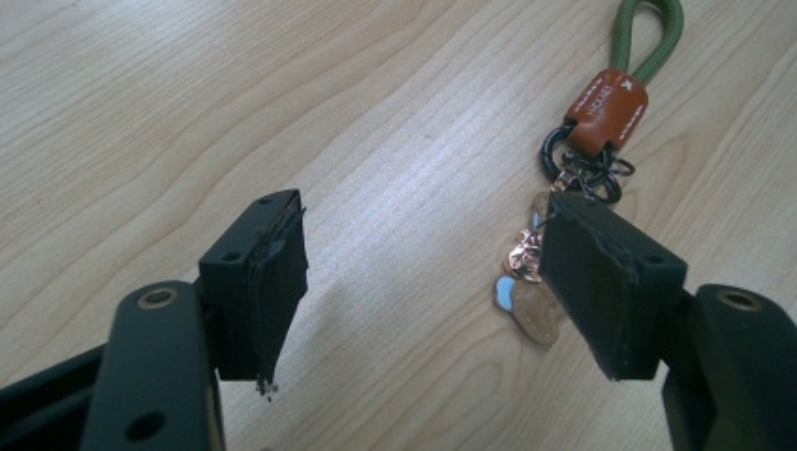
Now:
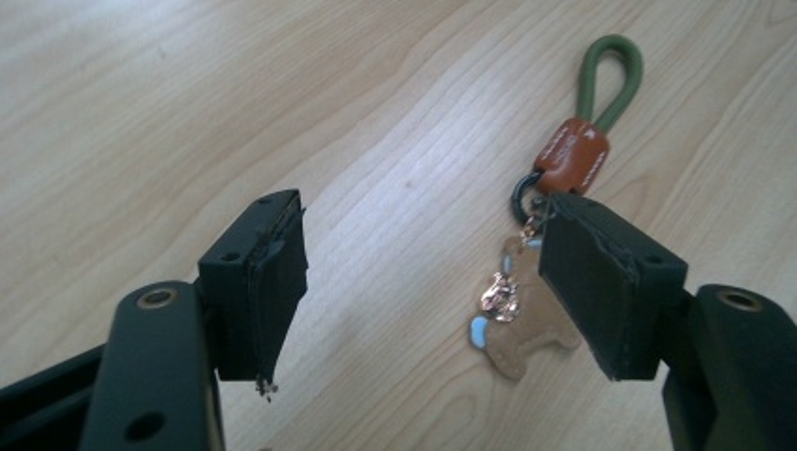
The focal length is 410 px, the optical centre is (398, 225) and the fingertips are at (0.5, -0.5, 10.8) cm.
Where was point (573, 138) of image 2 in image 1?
[609, 89]
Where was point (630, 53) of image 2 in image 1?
[669, 5]
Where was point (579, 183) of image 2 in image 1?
[616, 136]
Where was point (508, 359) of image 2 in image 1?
[538, 323]
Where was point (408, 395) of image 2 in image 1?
[427, 360]
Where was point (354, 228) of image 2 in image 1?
[367, 179]
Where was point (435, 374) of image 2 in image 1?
[456, 338]
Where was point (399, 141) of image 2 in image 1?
[418, 90]
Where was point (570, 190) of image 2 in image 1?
[605, 145]
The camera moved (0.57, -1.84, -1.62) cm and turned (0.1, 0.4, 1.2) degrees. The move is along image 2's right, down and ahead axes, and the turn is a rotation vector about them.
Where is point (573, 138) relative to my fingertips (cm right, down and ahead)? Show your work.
Same point in image 1: (609, 89)
Lens distortion: small
With the camera's turn undone = (609, 89) rotated by (-0.1, -0.4, -1.2) degrees = (602, 86)
Disparity in y = 86 - 138 = -52 px
Pixels from centre = 86 - 225 = -139 px
Depth = (focal length × move down - pixels from centre × move ahead) / disparity = (410 × (-1.84) - (-139) × (-1.62)) / (-52) = (-754.4 - 225.18) / (-52) = -979.58 / (-52) = 18.8 cm
Right of the camera = (x - centre x) × depth / focal length = (573 - 398) × 18.8 / 410 = 8.0 cm
Down from the camera = (y - centre y) × depth / focal length = (138 - 225) × 18.8 / 410 = -4.0 cm
From the fingertips = (right, down, depth) - fingertips = (8.0, -4.0, 18.8) - (0.5, -0.5, 10.8) = (7.5, -3.5, 8.0) cm
Is that point where the fingertips would close? no
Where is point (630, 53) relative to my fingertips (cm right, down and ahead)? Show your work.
Same point in image 1: (669, 5)
Lens distortion: small
With the camera's turn undone = (669, 5) rotated by (-0.1, -0.4, -1.2) degrees = (660, 1)
Disparity in y = 1 - 53 = -52 px
Pixels from centre = 1 - 225 = -224 px
Depth = (focal length × move down - pixels from centre × move ahead) / disparity = (410 × (-1.84) - (-224) × (-1.62)) / (-52) = (-754.4 - 362.88) / (-52) = -1117.28 / (-52) = 21.5 cm
Right of the camera ≈ 12.3 cm
Down from the camera ≈ -9.2 cm
From the fingertips = (right, down, depth) - fingertips = (12.3, -9.2, 21.5) - (0.5, -0.5, 10.8) = (11.8, -8.7, 10.7) cm
Is that point where the fingertips would close? no
